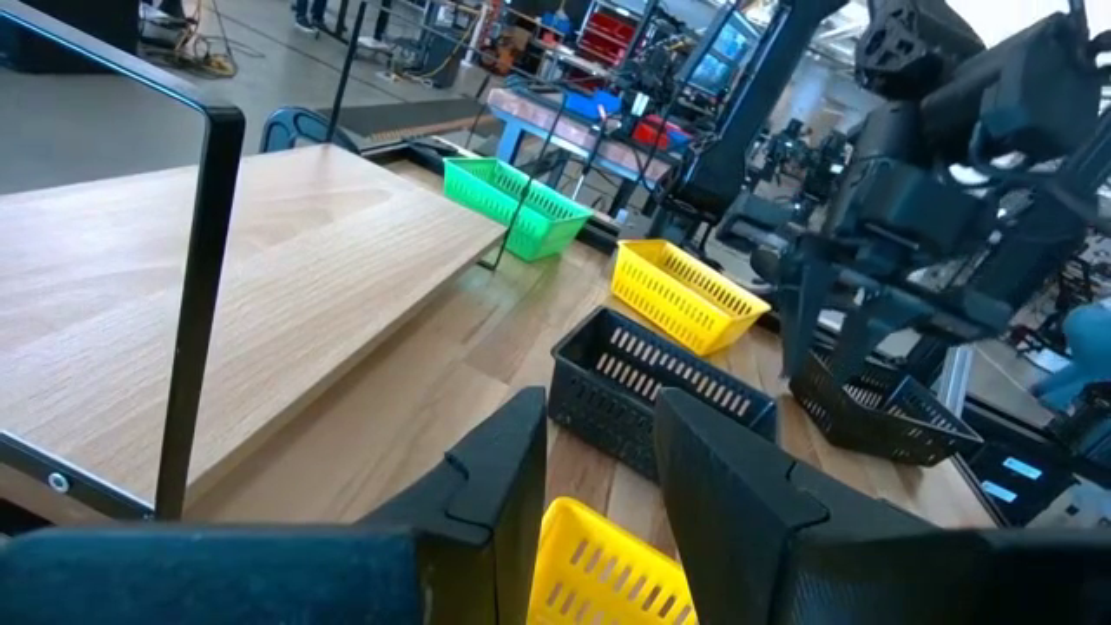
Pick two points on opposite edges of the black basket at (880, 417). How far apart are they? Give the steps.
Real size ≈ 18.5 cm
Opposite edges: (791, 386), (977, 435)
Size in the image = sqrt((977 - 791)^2 + (435 - 386)^2) = 192 px
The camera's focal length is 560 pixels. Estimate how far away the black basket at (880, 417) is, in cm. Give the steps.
Depth = focal length * real size / size in the image = 560 * 18.5 / 192 = 54.0 cm
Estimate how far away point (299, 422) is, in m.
0.29
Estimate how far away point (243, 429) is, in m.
0.23
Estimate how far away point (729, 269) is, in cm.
75.1
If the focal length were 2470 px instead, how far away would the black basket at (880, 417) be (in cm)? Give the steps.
Depth = focal length * real size / size in the image = 2470 * 18.5 / 192 = 238.0 cm
